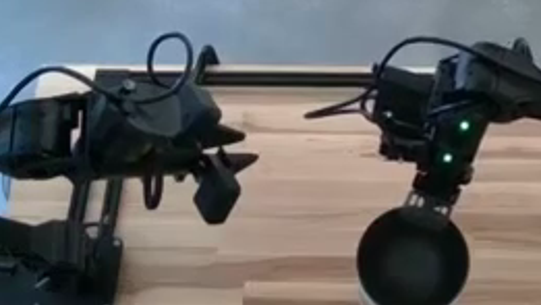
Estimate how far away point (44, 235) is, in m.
0.898
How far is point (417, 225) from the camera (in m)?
0.773
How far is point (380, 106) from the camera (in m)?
0.729
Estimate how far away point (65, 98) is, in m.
0.664
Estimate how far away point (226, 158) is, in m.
0.753
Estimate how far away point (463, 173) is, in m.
0.798
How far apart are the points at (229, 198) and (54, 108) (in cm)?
19.5
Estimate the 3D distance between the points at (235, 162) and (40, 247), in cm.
32.0
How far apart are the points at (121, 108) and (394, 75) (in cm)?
28.1
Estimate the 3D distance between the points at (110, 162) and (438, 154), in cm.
36.1
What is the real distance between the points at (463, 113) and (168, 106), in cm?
29.4
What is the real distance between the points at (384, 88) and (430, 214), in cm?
15.5
